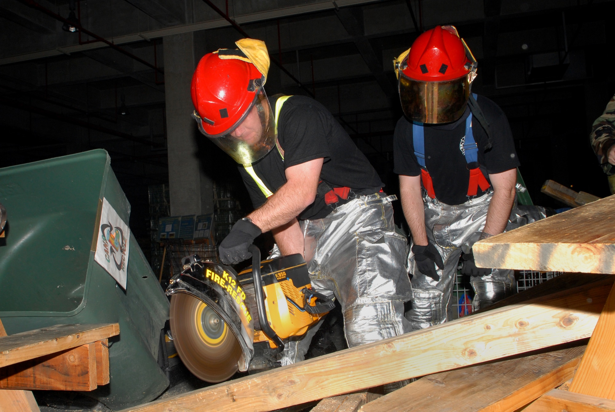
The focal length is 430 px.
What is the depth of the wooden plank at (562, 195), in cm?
363.9
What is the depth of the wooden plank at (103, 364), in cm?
160.4
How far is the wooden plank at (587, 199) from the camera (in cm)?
344.7
